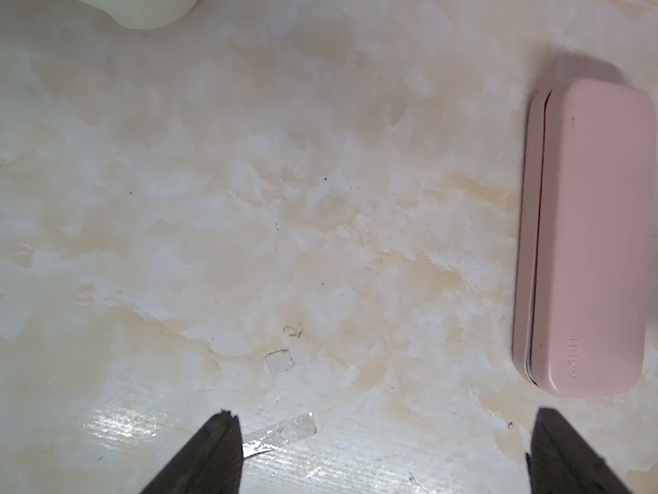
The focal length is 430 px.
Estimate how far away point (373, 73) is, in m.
0.222
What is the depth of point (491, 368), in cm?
24.4
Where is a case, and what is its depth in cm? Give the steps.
Pixel: (585, 234)
Endpoints: (518, 233), (651, 242)
Apparent size = √((651 − 518)² + (242 − 233)²) = 133 px
Real size ≈ 7.1 cm
Depth = focal length × real size / apparent size = 430 × 7.1 / 133 = 23.0 cm
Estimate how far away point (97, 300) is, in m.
0.189
